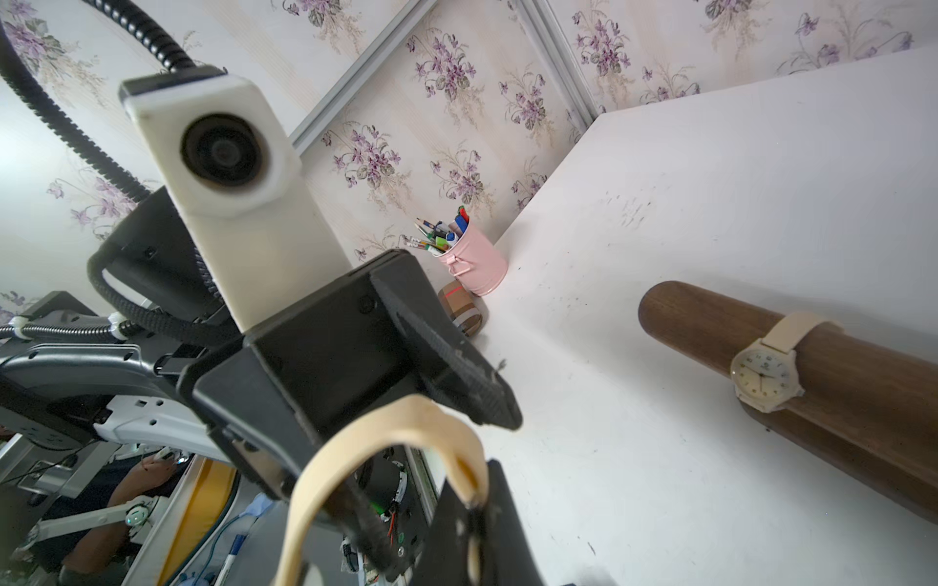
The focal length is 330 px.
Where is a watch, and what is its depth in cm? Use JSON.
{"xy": [763, 371], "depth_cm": 20.2}
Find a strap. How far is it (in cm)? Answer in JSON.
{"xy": [799, 322], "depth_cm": 20.1}
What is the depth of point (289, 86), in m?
0.56
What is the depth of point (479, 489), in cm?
7.6
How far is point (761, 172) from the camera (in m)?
0.39
